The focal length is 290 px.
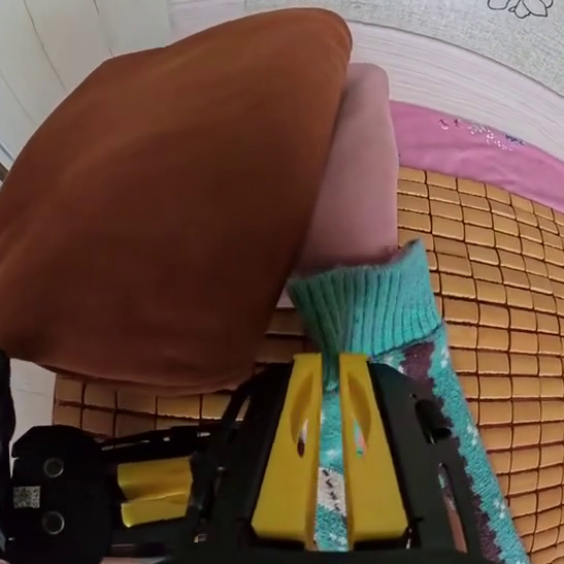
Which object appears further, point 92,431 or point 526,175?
point 526,175

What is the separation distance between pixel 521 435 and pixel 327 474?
0.181m

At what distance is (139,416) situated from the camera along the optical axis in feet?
0.679

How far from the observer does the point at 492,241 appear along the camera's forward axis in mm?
256

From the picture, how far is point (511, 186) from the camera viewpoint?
0.973ft

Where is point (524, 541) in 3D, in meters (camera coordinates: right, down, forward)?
(0.213, 0.220, 0.122)

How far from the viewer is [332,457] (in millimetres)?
172

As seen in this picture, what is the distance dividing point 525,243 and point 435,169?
13.4 centimetres

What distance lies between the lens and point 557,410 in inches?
6.88

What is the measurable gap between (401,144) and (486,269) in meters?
0.181

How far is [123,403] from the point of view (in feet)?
0.697

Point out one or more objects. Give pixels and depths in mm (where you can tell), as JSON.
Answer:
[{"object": "pink sheet", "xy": [495, 148], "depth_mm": 327}, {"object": "mat", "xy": [535, 335], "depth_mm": 210}, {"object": "brown pillow", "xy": [155, 200]}]

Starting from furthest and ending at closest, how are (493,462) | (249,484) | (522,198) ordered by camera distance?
(522,198)
(493,462)
(249,484)

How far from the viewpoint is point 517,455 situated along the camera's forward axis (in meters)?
0.162

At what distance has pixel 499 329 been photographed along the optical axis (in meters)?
0.214

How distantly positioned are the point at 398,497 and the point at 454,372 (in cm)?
18.3

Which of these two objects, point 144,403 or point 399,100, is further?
point 399,100

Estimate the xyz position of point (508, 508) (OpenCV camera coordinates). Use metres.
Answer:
(0.191, 0.184, 0.141)
